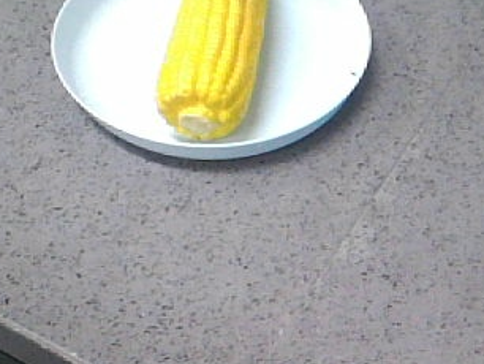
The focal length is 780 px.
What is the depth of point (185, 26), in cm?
42.0
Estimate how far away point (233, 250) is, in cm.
39.3
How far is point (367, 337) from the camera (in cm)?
36.7
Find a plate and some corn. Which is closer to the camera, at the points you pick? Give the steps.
Plate: at (116, 22), depth ≈ 48.1 cm
Corn: at (211, 67), depth ≈ 40.2 cm
Comparison: 40.2 < 48.1
Closer: corn
